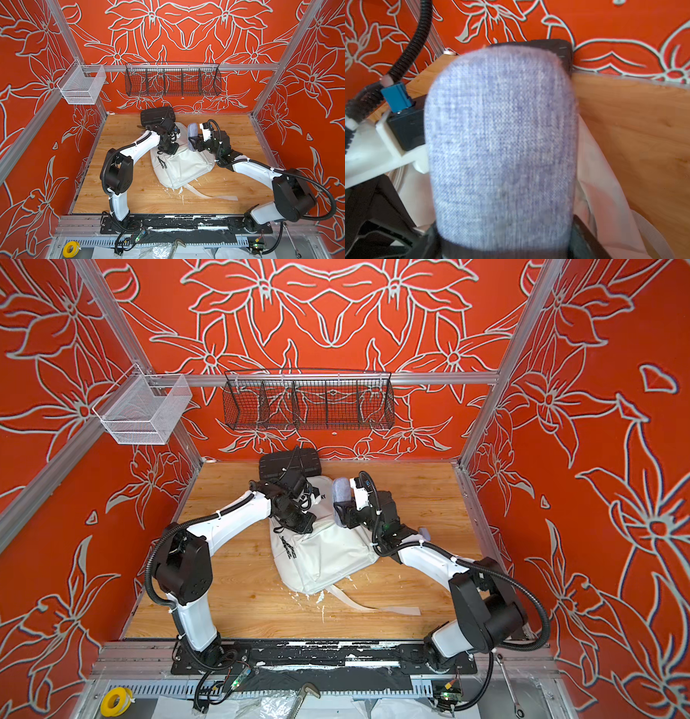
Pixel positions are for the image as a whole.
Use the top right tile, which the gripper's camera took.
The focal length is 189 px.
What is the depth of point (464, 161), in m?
0.068
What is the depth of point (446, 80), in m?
0.065
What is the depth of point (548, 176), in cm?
7.1
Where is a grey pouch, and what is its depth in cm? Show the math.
Pixel: (500, 143)
Edges: (429, 168), (576, 168)
Apparent size = 576 − 429 = 147 px
Actual size ≈ 5.7 cm
Depth = focal length × actual size / apparent size = 189 × 5.7 / 147 = 7.3 cm
